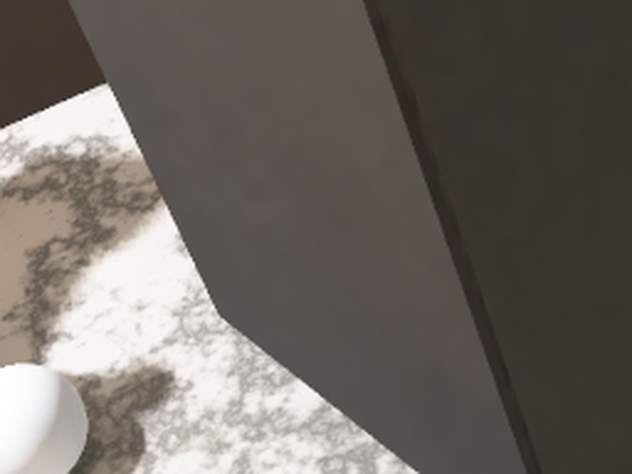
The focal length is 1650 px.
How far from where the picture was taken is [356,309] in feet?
2.061

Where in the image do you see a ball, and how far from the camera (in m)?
(23, 428), 0.718 m

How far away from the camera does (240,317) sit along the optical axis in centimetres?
77.4

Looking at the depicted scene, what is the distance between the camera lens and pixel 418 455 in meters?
0.679

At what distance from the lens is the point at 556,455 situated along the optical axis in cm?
58.7

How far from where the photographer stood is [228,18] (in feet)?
1.802
